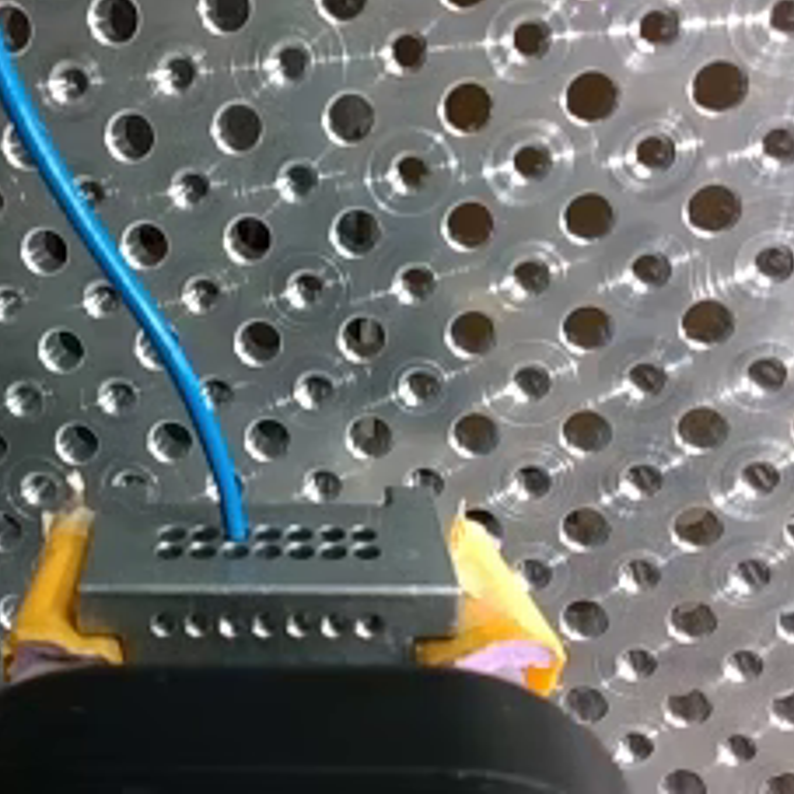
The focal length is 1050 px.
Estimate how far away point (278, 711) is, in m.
0.086
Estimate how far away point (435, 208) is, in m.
0.188
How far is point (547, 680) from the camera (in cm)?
12.5
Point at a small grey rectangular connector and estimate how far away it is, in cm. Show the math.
Location: (334, 589)
Endpoints: (82, 577), (456, 577)
Apparent span = 456 - 82 = 374 px
True span ≈ 4.3 cm
Distance from the camera = focal length × true span / apparent span = 1050 × 4.3 / 374 = 12.1 cm
